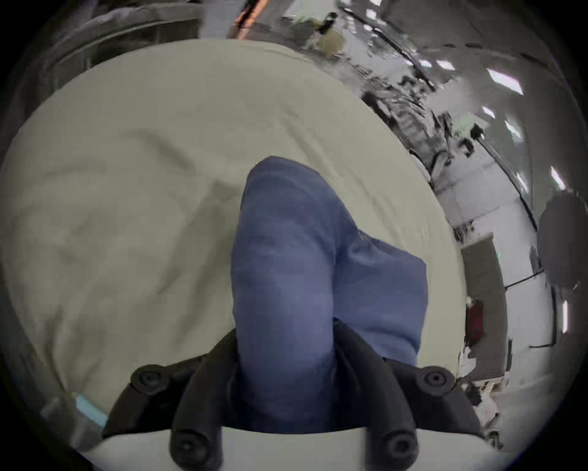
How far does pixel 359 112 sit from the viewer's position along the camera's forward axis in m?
0.489

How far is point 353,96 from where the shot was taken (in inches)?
24.00

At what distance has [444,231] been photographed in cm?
67.6

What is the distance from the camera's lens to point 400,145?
72.1 cm

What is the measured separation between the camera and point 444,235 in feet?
2.082

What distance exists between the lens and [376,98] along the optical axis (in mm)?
2431

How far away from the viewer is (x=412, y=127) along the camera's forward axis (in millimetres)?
2849

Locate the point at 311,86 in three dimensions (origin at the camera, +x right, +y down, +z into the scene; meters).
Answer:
(0.046, -0.402, 0.354)

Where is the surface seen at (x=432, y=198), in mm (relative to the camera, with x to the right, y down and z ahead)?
(757, -206, 747)

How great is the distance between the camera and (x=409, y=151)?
210.7 centimetres

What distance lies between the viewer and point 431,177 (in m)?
2.034
